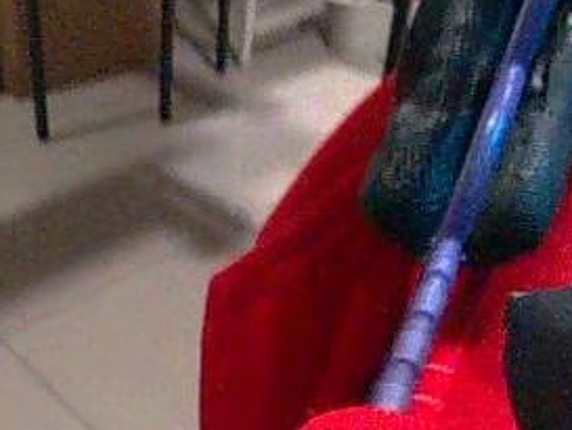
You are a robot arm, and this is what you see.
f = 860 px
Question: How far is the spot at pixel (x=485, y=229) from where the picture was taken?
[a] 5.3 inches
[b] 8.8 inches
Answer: a

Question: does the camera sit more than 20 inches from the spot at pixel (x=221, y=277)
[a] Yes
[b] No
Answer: b

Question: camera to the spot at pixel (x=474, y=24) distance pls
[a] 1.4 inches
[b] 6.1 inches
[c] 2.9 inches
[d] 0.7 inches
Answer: b

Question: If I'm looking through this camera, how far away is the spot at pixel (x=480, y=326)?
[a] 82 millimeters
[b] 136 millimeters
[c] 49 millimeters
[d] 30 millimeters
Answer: b

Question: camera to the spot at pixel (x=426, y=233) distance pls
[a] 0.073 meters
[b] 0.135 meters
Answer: b

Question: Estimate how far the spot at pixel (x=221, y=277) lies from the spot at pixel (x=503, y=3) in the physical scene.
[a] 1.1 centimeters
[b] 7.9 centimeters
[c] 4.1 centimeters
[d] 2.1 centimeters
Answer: b

